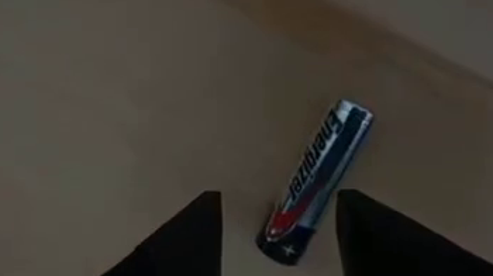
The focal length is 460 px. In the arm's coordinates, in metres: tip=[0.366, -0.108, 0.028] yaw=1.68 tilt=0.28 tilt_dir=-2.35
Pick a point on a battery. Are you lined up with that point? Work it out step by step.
Battery: at (290, 226)
Spot straight below the gripper: (292, 185)
Offset right in the image ~ 0.000 m
Offset up in the image ~ -0.012 m
Image right, in the arm's axes = (cos(yaw), sin(yaw)) = (cos(1.68), sin(1.68)) = (-0.109, 0.994)
Image up, in the arm's axes = (-sin(yaw), cos(yaw)) = (-0.994, -0.109)
Move = offset right * image right + offset up * image up = 0.000 * (-0.109, 0.994) + (-0.012) * (-0.994, -0.109) = (0.012, 0.001) m
New position = tip + move = (0.366, -0.108) + (0.012, 0.001) = (0.378, -0.107) m
Length of the move = sqrt(0.012**2 + 0.001**2) = 0.012 m
Lined up (within 0.02 m)? 0.012 < 0.02, so yes
